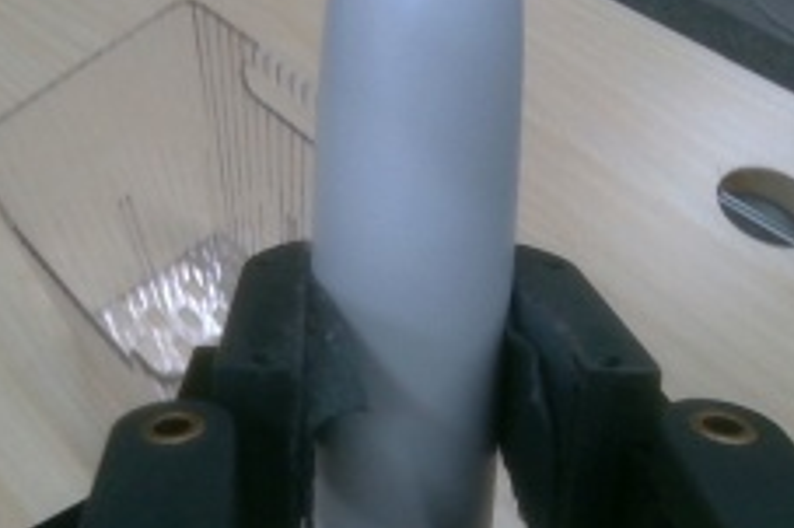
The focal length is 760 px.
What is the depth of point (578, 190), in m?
0.363
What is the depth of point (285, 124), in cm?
25.4
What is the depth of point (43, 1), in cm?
44.2
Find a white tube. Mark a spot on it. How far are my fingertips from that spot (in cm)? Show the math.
Where the fingertips would meet: pixel (391, 295), depth ~ 11.2 cm
White tube: pixel (421, 43), depth ~ 8.1 cm
Ahead = object depth - fingertip depth = 8.1 - 11.2 = -3.1 cm
Right of the fingertips ~ 0.1 cm
Down from the fingertips ~ -2.9 cm
Total distance = sqrt(ahead**2 + right**2 + down**2) = sqrt((-3.1)**2 + 0.1**2 + (-2.9)**2) = 4.2 cm
